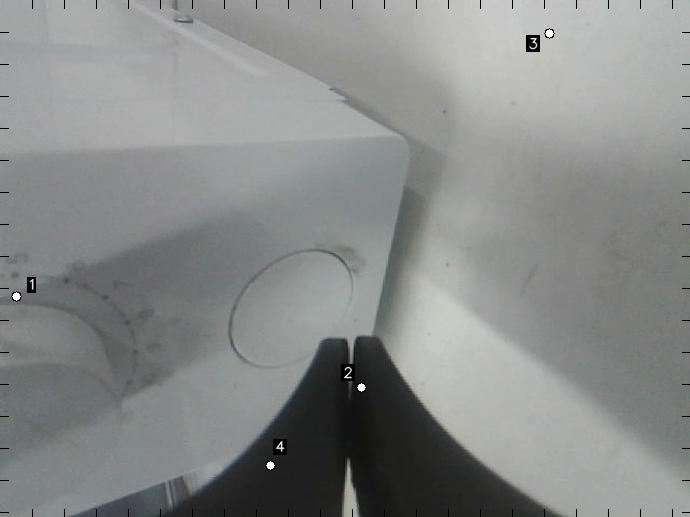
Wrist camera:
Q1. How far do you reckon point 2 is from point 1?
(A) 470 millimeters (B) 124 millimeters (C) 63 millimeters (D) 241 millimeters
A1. C

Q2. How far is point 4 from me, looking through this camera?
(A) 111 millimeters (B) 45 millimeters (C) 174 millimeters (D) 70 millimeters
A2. D

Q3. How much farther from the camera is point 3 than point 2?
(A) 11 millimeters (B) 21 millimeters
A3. B

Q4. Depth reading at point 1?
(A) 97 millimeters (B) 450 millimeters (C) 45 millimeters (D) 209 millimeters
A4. A

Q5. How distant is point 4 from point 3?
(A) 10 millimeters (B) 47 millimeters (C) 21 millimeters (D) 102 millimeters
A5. D

